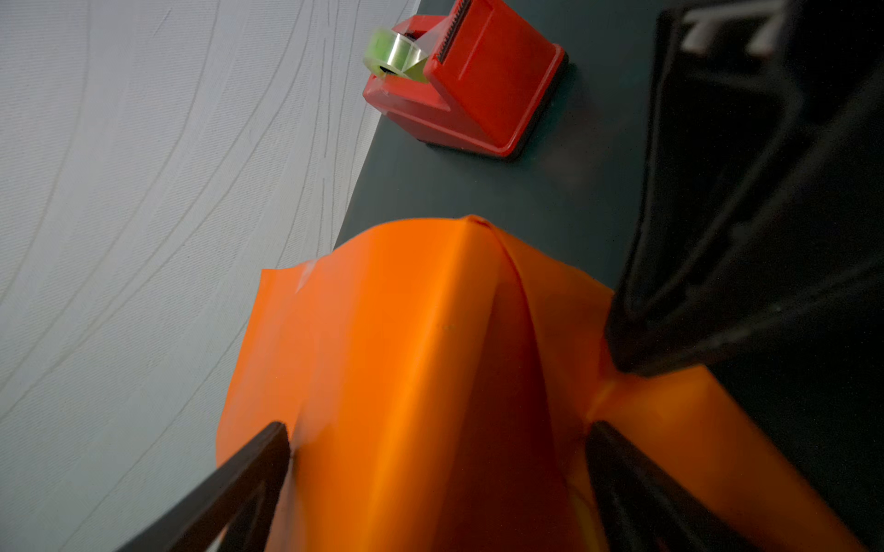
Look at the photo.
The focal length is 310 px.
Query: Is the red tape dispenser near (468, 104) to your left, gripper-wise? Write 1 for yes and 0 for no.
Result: 0
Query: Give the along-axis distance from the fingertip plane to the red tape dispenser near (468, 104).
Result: Around 11 centimeters.
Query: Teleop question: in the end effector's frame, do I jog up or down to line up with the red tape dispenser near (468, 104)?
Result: Up.
